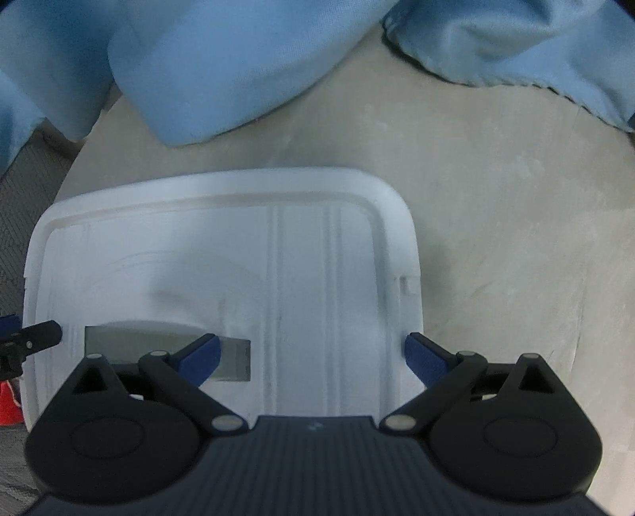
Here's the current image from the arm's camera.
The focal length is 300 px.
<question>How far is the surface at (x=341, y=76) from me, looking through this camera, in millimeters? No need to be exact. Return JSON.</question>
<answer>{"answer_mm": 189}</answer>
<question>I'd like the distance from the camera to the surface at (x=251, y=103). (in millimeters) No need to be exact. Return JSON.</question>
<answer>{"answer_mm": 155}</answer>
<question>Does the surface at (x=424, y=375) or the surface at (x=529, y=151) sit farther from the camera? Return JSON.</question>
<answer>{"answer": "surface at (x=529, y=151)"}</answer>
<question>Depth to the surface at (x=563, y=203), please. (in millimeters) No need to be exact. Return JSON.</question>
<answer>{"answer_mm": 168}</answer>
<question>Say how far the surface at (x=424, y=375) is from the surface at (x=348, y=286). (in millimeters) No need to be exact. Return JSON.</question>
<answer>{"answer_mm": 56}</answer>
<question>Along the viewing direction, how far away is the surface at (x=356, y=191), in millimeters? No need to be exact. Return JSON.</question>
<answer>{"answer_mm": 146}</answer>
